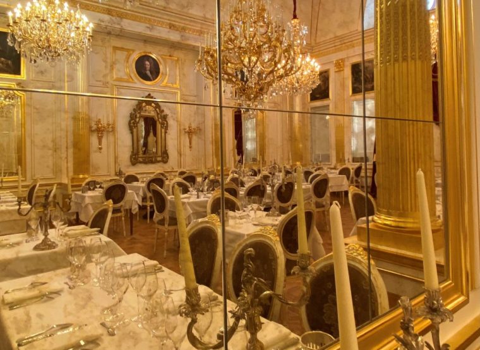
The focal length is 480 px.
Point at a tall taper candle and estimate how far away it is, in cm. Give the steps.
Location: (342, 283)
Opposite edges: (335, 201), (348, 349)
Size in the image = √((348 - 335)² + (349 - 201)²) = 149 px
True size ≈ 19.7 cm
Depth = focal length · true size / size in the image = 480 · 19.7 / 149 = 63.5 cm
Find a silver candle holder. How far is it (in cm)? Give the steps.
Location: (427, 313)
Opposite edges: (408, 349), (439, 289)
Size in the image = √((439 - 408)² + (349 - 289)²) = 68 px
True size ≈ 13.1 cm
Depth = focal length · true size / size in the image = 480 · 13.1 / 68 = 92.5 cm
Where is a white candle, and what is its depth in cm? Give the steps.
Location: (427, 235)
Opposite edges: (419, 169), (432, 289)
Size in the image = √((432 - 419)² + (289 - 169)²) = 121 px
True size ≈ 23.4 cm
Depth = focal length · true size / size in the image = 480 · 23.4 / 121 = 92.8 cm
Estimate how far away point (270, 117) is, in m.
1.115
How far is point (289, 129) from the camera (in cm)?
119.5
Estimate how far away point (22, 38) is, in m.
0.844
